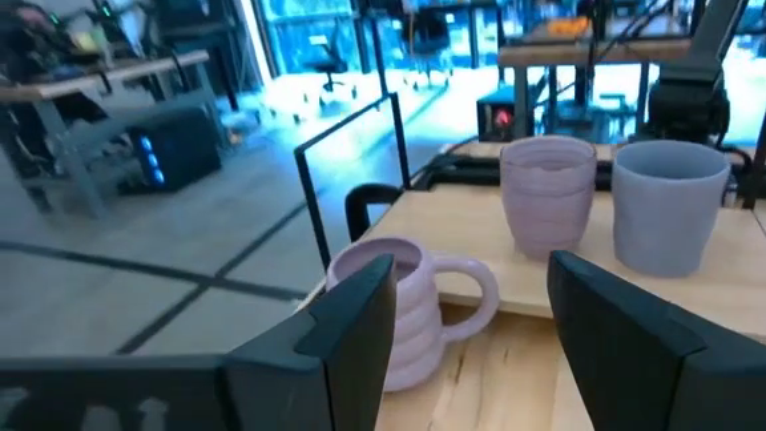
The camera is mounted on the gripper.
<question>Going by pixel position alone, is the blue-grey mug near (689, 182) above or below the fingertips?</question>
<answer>Above</answer>
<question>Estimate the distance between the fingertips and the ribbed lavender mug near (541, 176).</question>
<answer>26.5 cm</answer>
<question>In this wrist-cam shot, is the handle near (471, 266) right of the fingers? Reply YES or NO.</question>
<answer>YES</answer>
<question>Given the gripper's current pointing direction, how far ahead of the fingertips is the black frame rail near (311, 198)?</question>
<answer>27.5 cm</answer>
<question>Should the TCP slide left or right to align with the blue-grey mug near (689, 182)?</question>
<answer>Right</answer>
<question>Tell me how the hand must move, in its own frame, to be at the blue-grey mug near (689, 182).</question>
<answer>18.3 cm to the right; 4.4 cm down; 20.9 cm forward</answer>
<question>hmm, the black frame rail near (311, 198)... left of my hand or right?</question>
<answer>Left</answer>
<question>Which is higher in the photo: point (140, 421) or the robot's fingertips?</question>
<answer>The robot's fingertips</answer>
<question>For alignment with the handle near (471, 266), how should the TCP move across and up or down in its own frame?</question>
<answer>2.2 cm to the right; 11.8 cm down</answer>
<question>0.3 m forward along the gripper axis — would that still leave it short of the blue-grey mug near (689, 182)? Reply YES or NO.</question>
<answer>NO</answer>
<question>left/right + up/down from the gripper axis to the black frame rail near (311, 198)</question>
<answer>12.0 cm to the left; 8.2 cm down</answer>
